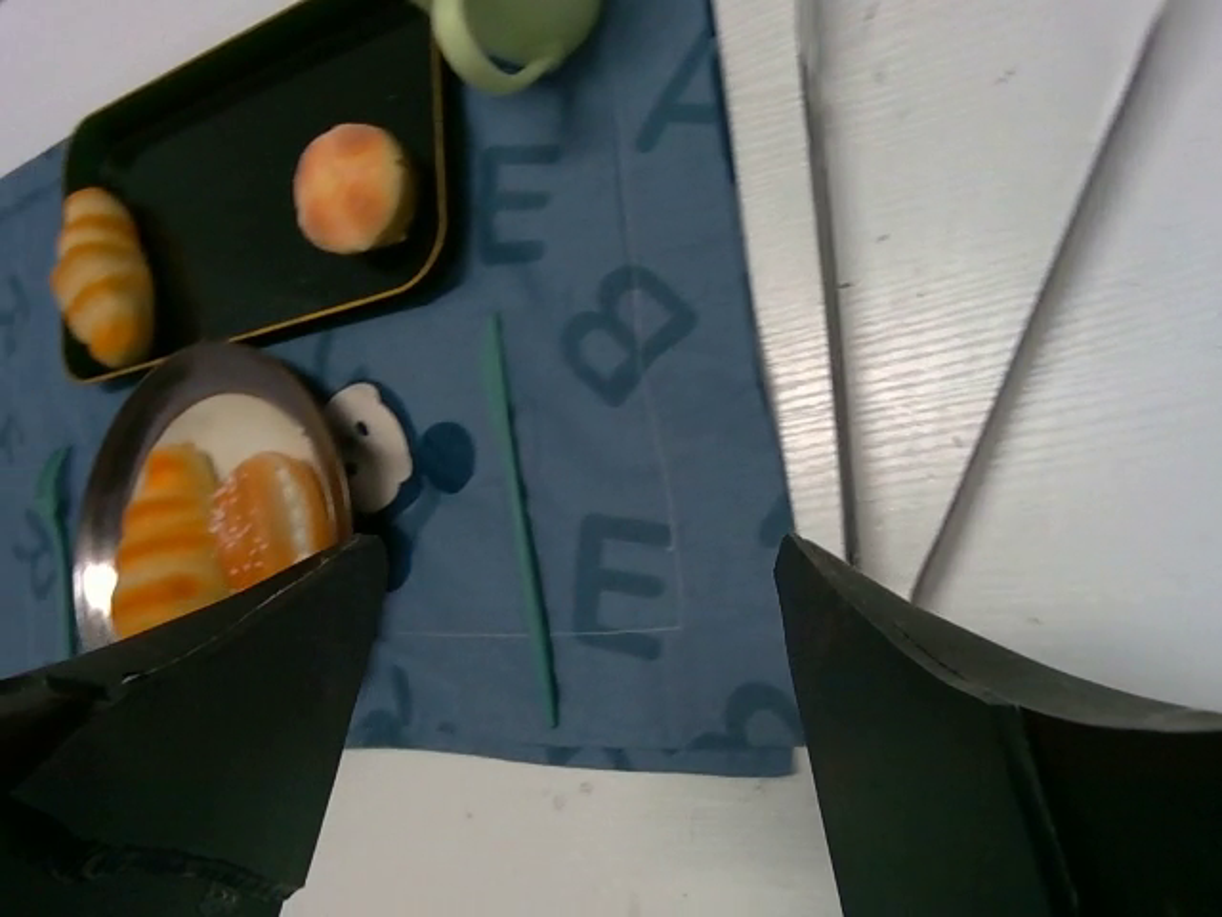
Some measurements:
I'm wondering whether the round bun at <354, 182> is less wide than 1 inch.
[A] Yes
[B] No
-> B
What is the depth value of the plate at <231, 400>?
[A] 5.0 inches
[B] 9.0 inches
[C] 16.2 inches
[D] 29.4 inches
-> C
